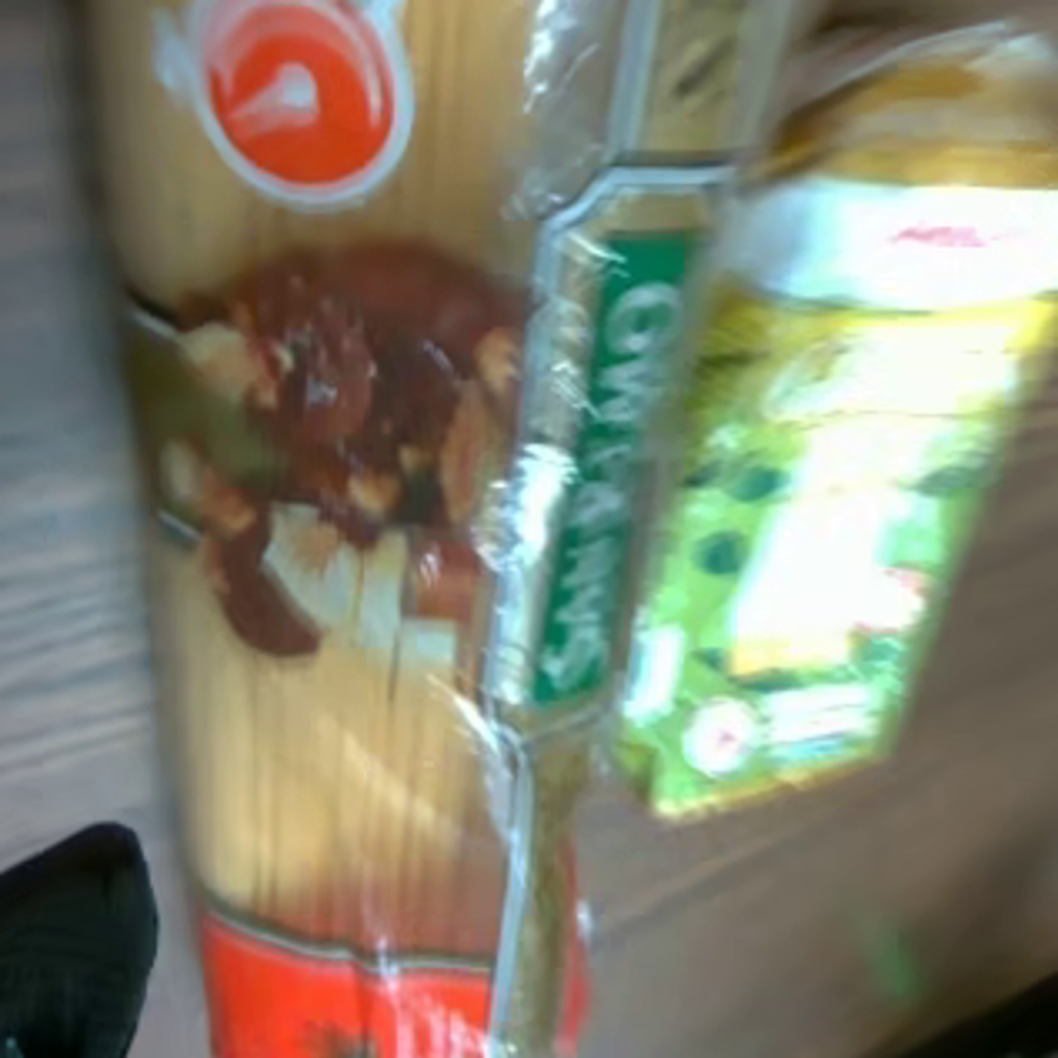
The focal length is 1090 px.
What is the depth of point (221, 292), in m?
0.107
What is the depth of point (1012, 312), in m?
0.158
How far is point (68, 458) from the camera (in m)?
0.148
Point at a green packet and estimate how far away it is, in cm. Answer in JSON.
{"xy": [909, 255], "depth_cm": 14.1}
